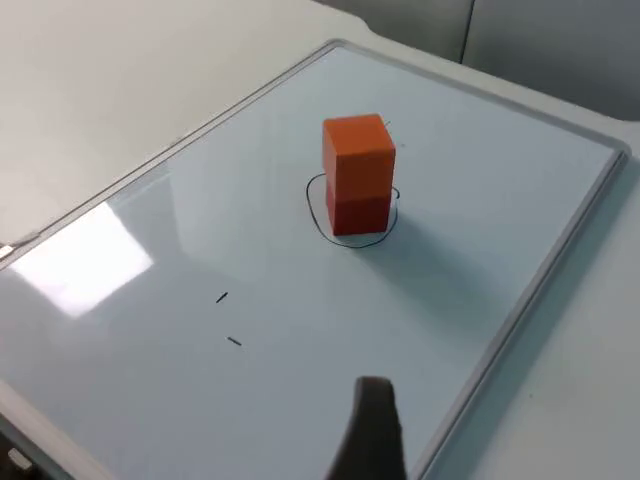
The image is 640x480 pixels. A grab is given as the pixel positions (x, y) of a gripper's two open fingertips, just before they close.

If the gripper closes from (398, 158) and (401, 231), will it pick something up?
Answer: No

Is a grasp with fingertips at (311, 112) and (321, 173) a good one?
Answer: No

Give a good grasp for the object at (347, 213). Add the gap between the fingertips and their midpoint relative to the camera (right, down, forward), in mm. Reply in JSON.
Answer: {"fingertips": [[314, 166], [396, 159]], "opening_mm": 72, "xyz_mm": [31, -80, 515]}

